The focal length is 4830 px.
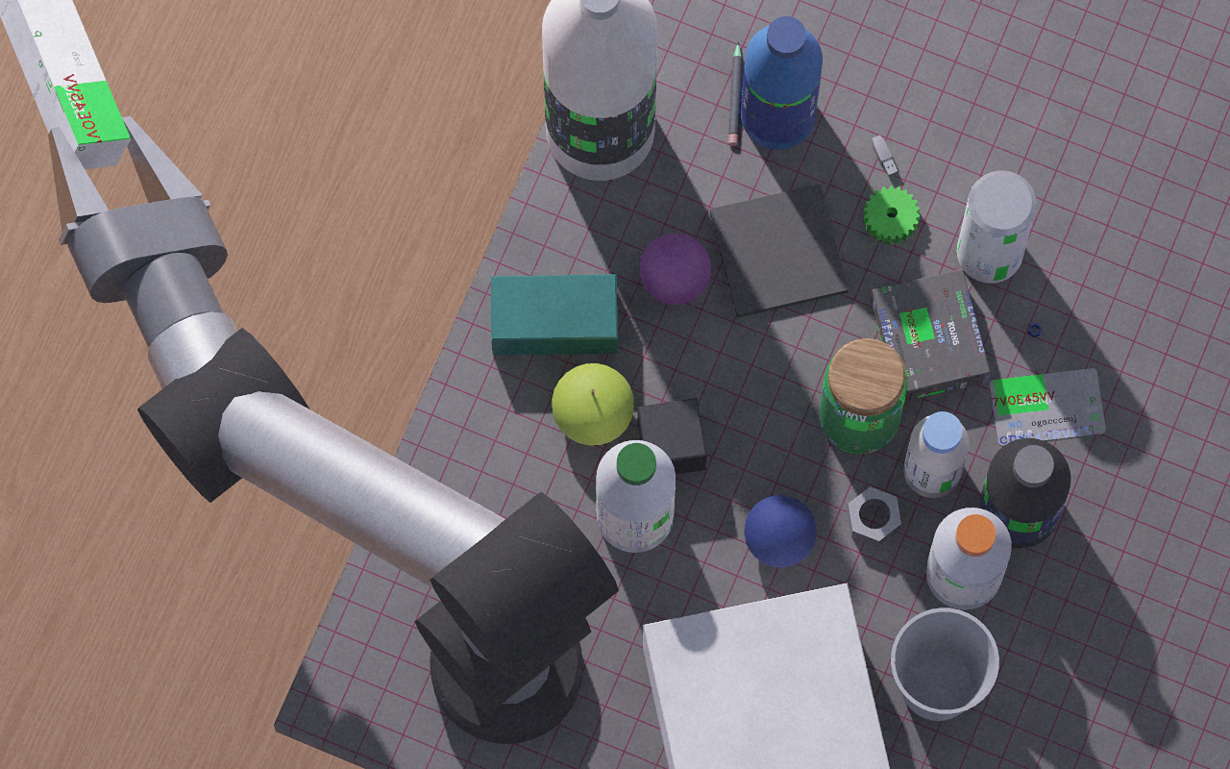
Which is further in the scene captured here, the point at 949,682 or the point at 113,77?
the point at 113,77

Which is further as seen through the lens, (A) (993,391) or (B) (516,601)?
(A) (993,391)

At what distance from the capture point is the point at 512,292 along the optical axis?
380.5 cm

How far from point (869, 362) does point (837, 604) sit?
0.187 metres

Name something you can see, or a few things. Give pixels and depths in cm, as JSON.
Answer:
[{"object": "gear", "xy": [896, 207], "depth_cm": 385.4}, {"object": "pen", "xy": [735, 97], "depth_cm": 388.7}]

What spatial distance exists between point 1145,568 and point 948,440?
21.3 centimetres

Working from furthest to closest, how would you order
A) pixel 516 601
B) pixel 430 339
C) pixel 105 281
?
pixel 430 339, pixel 105 281, pixel 516 601

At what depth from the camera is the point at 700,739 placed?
12.051ft

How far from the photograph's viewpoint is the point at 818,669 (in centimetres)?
368.8

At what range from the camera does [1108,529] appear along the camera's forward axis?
3.799 meters

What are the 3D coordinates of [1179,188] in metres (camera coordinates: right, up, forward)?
(0.453, 0.157, 3.875)

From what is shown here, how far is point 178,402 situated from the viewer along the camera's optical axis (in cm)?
356.1

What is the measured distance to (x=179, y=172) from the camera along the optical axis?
3.693 m

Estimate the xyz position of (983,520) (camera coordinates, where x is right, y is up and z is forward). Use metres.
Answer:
(0.280, -0.103, 3.670)

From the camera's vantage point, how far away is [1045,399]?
3.826 metres

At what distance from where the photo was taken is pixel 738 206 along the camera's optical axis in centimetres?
386.2

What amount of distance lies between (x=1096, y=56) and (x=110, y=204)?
1.280 m

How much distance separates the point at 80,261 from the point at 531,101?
1.276 metres
